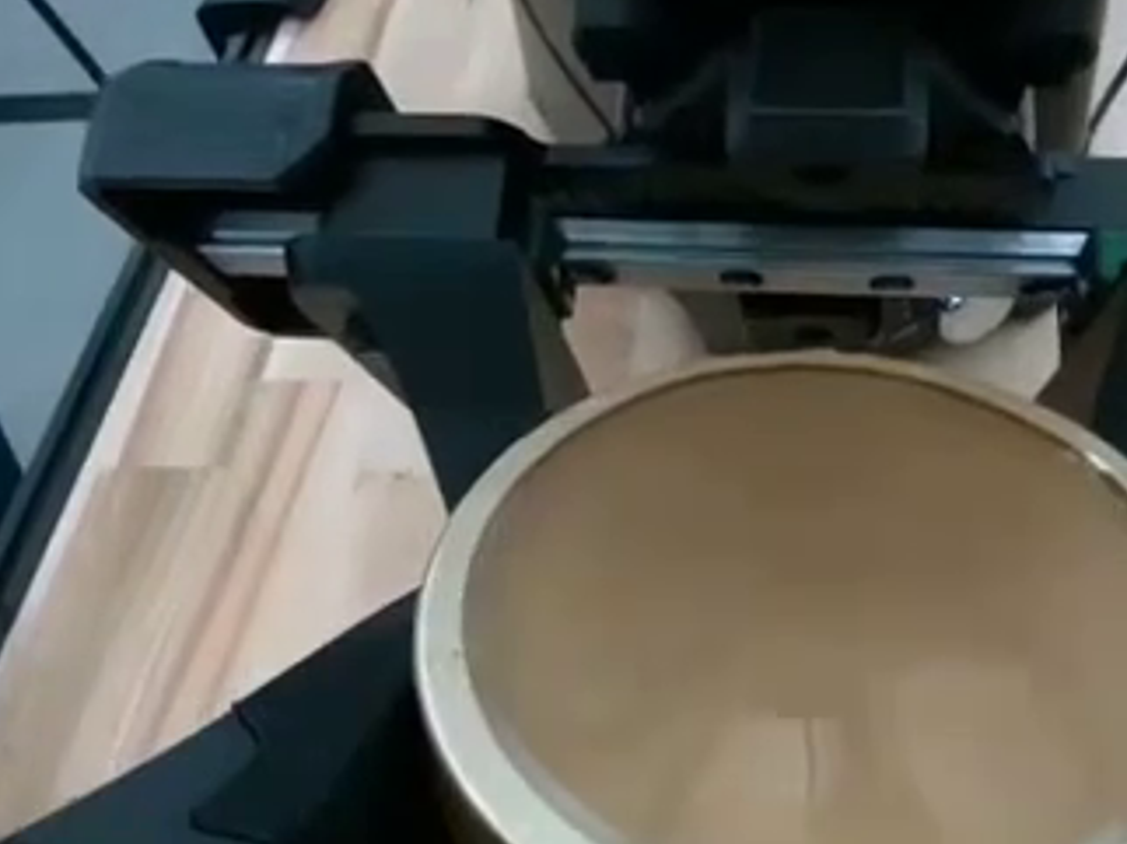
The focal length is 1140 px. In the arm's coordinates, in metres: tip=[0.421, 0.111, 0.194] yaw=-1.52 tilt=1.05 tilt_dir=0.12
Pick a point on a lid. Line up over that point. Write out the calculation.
Lid: pixel (838, 656)
Where the gripper would land: (807, 623)
Offset right in the image ≈ 0.002 m
Offset up in the image ≈ -0.013 m
Image right, in the arm's axes = (cos(yaw), sin(yaw)) = (cos(-1.52), sin(-1.52)) = (0.051, -0.999)
Image up, in the arm's axes = (-sin(yaw), cos(yaw)) = (0.999, 0.051)
Move = offset right * image right + offset up * image up = 0.002 * (0.051, -0.999) + (-0.013) * (0.999, 0.051) = (-0.013, -0.003) m
Target = tip + move = (0.421, 0.111) + (-0.013, -0.003) = (0.408, 0.108) m
Distance to move = sqrt((-0.013)^2 + (-0.003)^2) = 0.013 m
Already lined up (within 0.02 m)? 0.013 < 0.02, so yes
